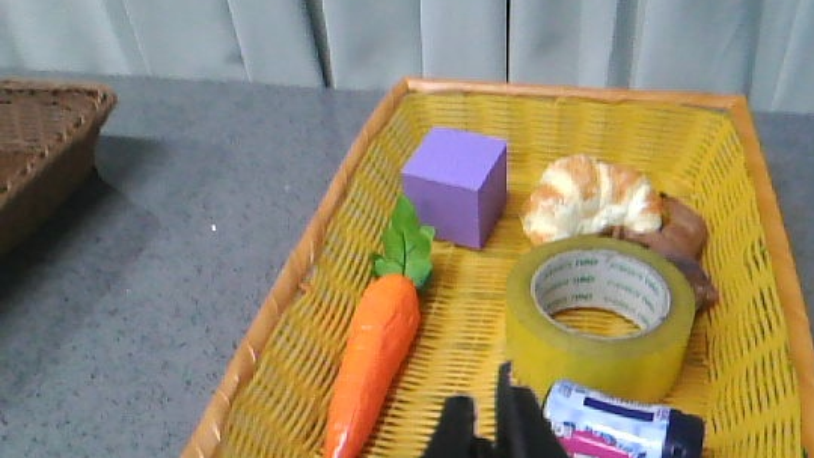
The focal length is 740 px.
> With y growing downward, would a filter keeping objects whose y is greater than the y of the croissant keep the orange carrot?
yes
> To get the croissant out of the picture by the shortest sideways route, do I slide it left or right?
right
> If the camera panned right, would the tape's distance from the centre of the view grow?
no
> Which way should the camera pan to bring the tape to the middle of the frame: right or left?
right
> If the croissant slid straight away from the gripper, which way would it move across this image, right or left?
right
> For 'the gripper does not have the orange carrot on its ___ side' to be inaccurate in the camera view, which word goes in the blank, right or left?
left
